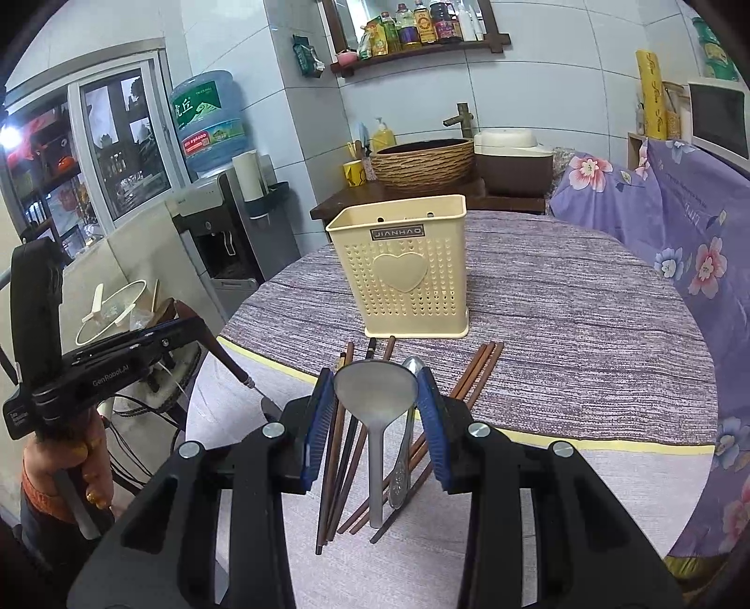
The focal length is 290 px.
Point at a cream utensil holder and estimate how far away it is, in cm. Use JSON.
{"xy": [403, 267], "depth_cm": 29.3}
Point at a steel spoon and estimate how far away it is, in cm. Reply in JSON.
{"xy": [375, 398], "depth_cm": 12.2}
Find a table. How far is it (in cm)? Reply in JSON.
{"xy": [586, 305], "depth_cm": 31.5}
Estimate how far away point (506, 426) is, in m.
0.228
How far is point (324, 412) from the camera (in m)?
0.098
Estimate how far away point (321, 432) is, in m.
0.088
